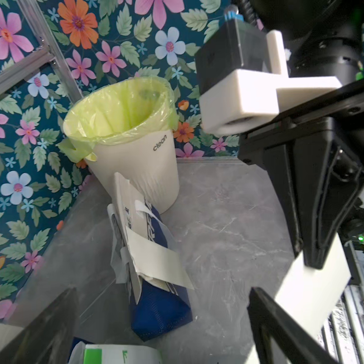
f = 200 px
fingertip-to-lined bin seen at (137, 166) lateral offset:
Left: 0.069 m.
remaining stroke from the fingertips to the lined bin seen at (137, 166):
0.380 m.
